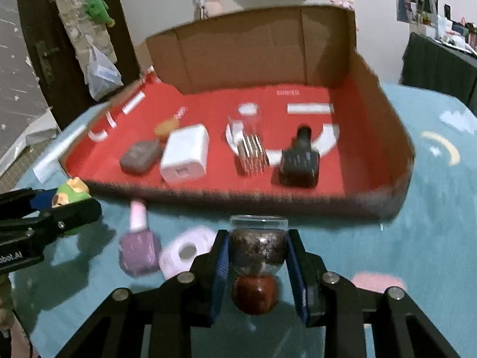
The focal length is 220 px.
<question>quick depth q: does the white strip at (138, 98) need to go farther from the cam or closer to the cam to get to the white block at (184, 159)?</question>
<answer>Closer.</answer>
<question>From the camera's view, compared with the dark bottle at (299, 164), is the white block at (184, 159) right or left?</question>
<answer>Left.</answer>
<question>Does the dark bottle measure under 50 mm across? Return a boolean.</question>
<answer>True</answer>
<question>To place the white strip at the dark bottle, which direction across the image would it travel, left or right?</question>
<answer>Right.</answer>
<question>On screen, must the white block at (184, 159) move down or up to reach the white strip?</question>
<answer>Up.</answer>
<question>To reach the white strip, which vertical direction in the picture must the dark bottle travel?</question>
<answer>Up.</answer>
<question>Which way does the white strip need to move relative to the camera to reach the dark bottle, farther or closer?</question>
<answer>Closer.</answer>
